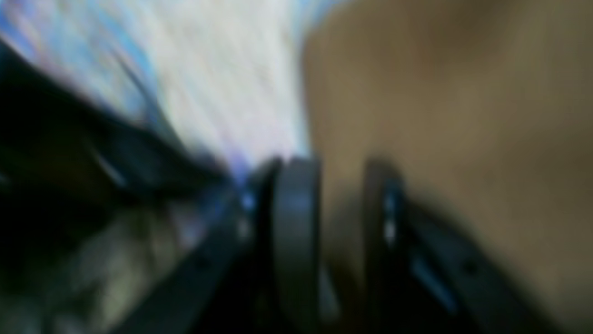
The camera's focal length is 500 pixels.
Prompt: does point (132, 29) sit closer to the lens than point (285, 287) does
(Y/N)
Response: N

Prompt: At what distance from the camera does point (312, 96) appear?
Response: 20 cm, roughly.

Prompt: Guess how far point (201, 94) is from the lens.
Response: 24 cm or so.

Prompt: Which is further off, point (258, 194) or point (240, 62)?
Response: Farther: point (240, 62)

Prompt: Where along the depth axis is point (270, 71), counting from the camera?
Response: 22 cm.

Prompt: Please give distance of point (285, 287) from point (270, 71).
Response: 14 cm or so.

